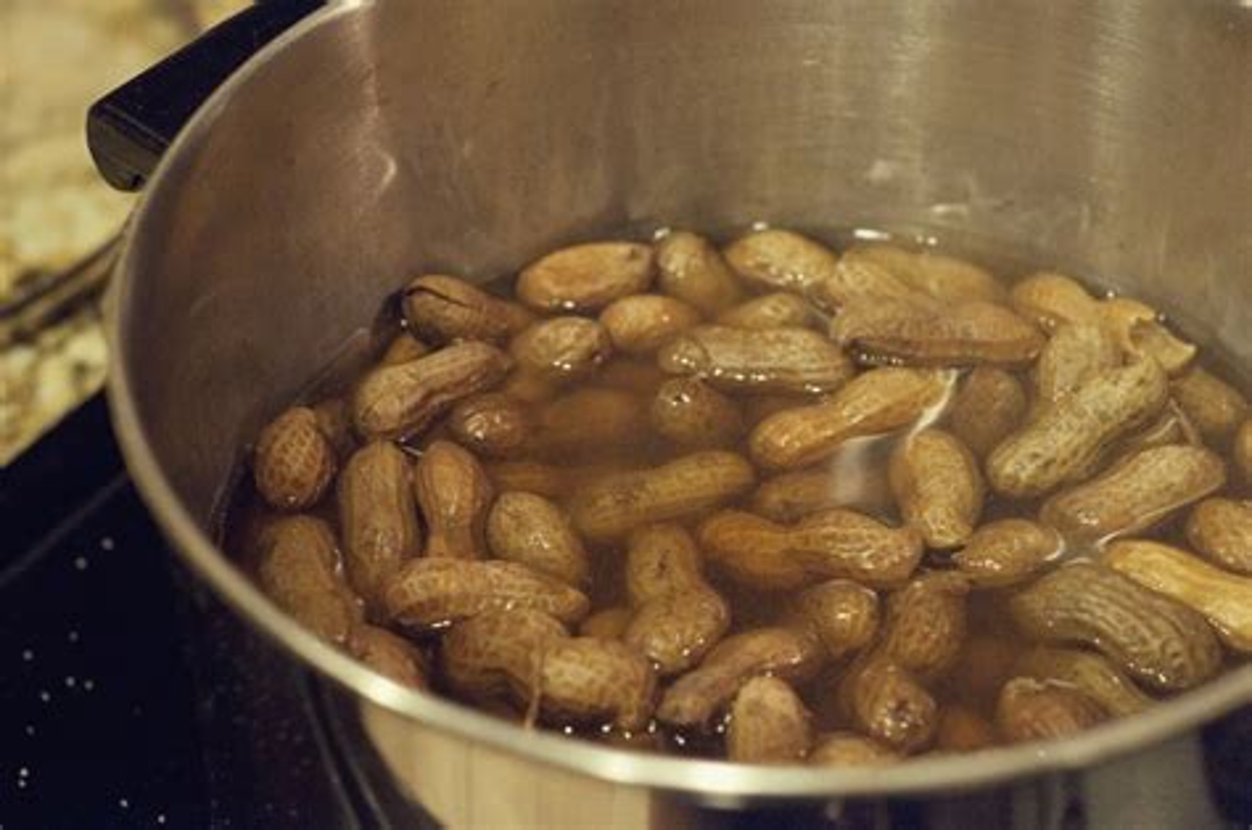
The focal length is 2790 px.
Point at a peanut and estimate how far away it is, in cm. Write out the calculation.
Location: (809, 548)
Endpoints: (701, 545), (920, 553)
Apparent size = √((920 - 701)² + (553 - 545)²) = 219 px
True size ≈ 4.2 cm
Distance = focal length · true size / apparent size = 2790 · 4.2 / 219 = 53.5 cm
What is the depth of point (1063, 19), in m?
0.594
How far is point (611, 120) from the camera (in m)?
0.611
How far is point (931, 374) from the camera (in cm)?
58.2
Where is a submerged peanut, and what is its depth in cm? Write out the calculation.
Location: (1121, 625)
Endpoints: (1026, 588), (1218, 662)
Apparent size = √((1218 - 1026)² + (662 - 588)²) = 206 px
True size ≈ 3.8 cm
Distance = focal length · true size / apparent size = 2790 · 3.8 / 206 = 51.5 cm
